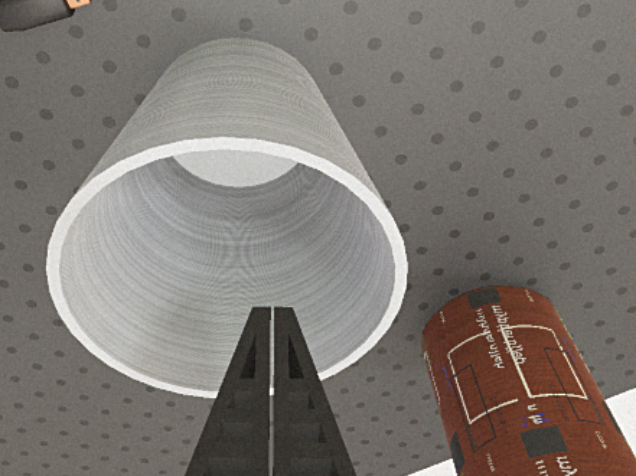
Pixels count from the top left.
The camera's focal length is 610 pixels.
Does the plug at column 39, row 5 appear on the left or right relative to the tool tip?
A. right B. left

B

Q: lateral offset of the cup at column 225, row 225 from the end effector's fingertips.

1.8 cm to the left

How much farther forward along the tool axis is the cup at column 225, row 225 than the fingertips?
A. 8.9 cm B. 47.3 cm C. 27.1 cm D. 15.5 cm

A

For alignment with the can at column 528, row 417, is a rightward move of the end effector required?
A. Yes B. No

A

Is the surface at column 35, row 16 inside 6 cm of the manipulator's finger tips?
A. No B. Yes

A

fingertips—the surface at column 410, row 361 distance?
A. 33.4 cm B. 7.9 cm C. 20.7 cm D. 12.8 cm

C

